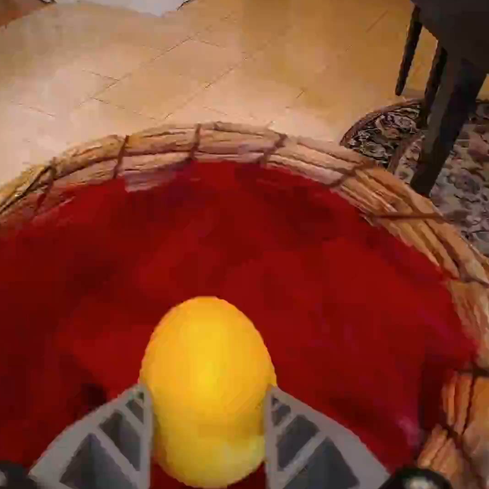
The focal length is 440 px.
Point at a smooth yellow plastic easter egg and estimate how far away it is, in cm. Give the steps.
Location: (207, 384)
Endpoints: (191, 298), (229, 485)
Size in the image = sqrt((229 - 191)^2 + (485 - 298)^2) = 191 px
Real size ≈ 5.5 cm
Distance from the camera = focal length * real size / size in the image = 440 * 5.5 / 191 = 12.7 cm
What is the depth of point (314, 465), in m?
0.086
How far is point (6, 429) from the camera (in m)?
0.144
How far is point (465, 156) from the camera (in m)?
1.702
